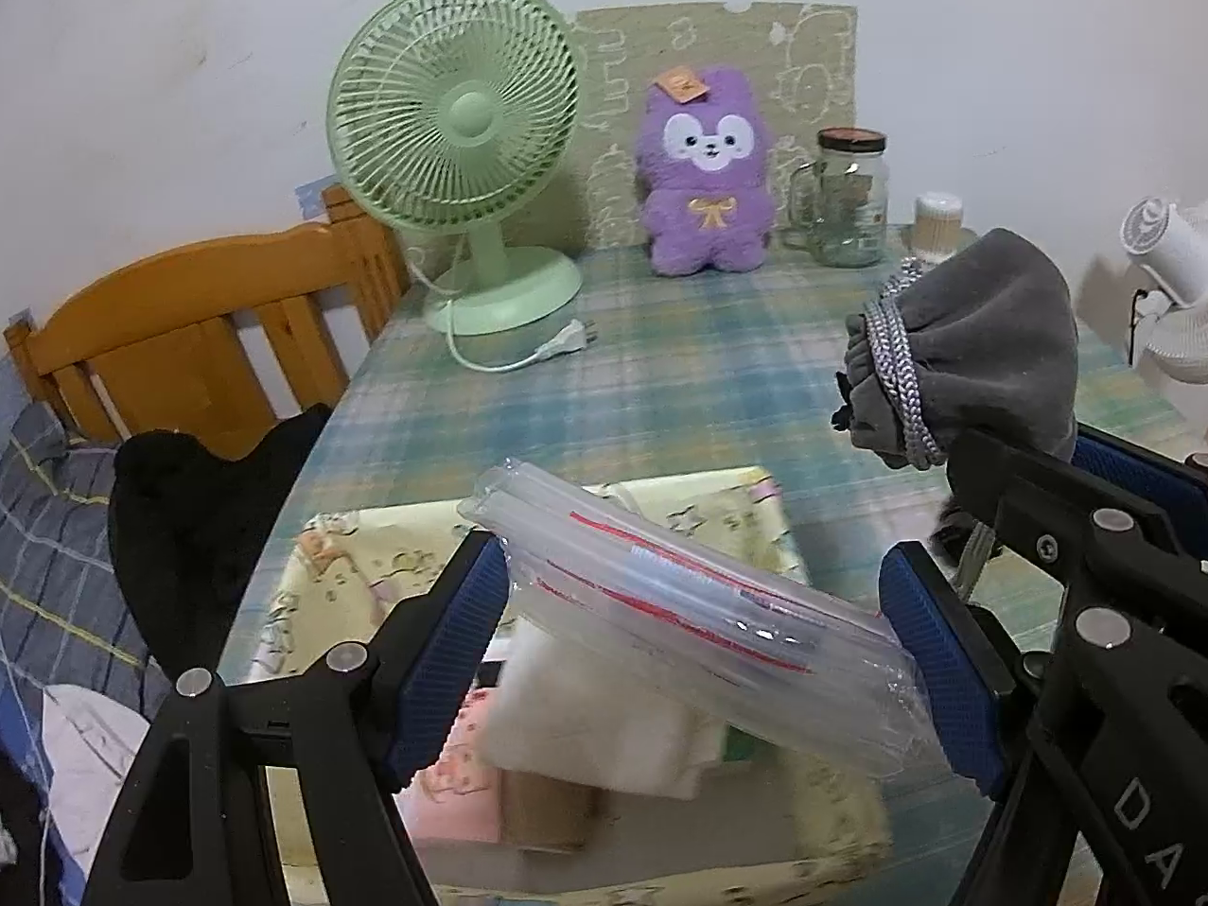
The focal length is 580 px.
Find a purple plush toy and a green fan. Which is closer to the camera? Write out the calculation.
Purple plush toy: at (703, 154), depth ≈ 54.5 cm
Green fan: at (456, 90), depth ≈ 36.7 cm
Compare the depths: 36.7 < 54.5
Closer to the camera: green fan
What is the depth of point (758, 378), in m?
0.440
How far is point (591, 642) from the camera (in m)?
0.109
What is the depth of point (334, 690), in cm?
5.9
